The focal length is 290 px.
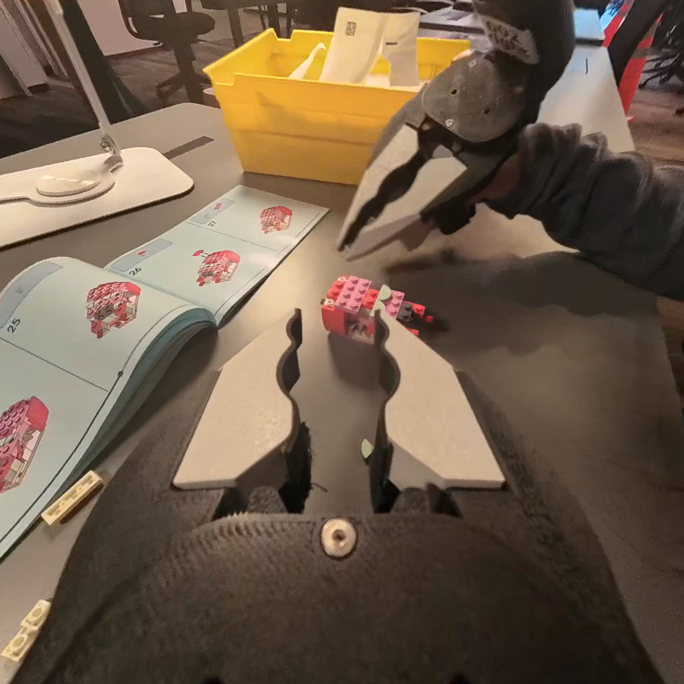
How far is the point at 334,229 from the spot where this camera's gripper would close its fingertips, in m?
0.186

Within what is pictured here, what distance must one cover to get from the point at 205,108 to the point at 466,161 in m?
0.571

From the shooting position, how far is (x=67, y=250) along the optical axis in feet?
0.876

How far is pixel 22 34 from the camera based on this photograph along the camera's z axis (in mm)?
2668

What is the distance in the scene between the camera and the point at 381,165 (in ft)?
0.712

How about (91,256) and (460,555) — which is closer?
(460,555)

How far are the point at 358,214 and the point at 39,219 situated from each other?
325 mm

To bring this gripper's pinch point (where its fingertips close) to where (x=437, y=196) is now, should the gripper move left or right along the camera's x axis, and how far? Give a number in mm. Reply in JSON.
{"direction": "right", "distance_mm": 65}

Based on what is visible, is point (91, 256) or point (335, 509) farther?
point (91, 256)

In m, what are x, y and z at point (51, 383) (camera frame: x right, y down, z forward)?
(-0.170, 0.024, 0.168)

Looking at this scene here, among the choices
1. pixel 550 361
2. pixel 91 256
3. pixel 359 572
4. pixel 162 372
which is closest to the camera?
pixel 359 572

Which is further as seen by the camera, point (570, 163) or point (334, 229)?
point (334, 229)

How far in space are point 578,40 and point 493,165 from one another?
59.54 inches

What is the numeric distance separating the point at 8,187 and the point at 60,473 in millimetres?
374

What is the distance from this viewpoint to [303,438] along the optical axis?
0.557 feet

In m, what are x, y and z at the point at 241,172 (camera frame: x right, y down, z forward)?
(-0.132, -0.222, 0.377)

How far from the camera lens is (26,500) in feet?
0.470

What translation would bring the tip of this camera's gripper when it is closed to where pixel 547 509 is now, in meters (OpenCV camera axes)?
(0.041, 0.049, -0.094)

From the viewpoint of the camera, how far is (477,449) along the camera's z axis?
0.070 metres

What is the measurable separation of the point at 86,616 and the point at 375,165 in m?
0.257

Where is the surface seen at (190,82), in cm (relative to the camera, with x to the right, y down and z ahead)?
(-101.3, -173.6, 192.2)

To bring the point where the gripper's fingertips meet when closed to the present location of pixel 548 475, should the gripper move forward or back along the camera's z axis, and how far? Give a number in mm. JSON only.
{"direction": "back", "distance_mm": 88}

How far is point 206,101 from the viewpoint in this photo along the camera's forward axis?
55.6cm

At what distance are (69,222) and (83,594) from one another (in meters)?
0.369

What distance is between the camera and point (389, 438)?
0.236 feet

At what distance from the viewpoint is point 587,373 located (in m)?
0.206

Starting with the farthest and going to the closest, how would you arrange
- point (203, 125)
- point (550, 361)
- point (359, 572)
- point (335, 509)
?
point (203, 125), point (550, 361), point (335, 509), point (359, 572)
